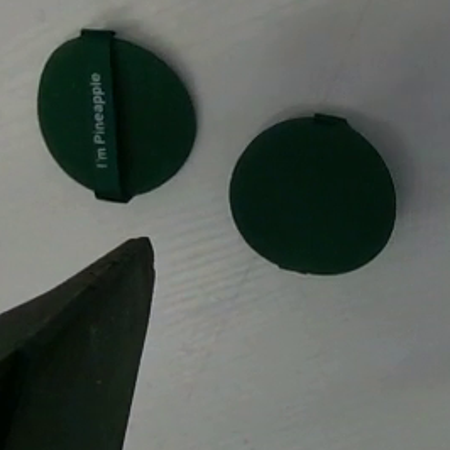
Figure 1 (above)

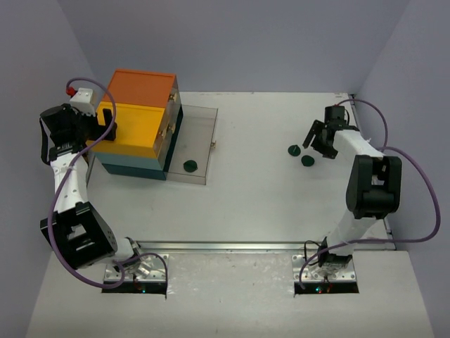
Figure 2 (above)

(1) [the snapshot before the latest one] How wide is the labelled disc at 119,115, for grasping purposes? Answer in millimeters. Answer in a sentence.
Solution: I'd put it at 52 millimeters.
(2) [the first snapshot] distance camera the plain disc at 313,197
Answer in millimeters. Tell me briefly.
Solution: About 205 millimeters from the camera.
